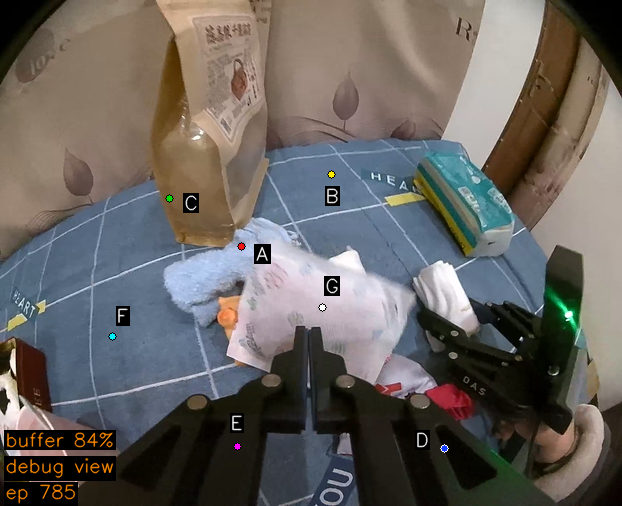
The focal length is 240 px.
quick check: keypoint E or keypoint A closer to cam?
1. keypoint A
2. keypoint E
2.
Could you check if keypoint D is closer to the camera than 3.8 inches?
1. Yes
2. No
1.
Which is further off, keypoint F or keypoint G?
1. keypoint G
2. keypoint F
2.
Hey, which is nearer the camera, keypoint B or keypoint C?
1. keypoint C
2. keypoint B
1.
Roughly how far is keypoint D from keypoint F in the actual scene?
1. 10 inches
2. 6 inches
1.
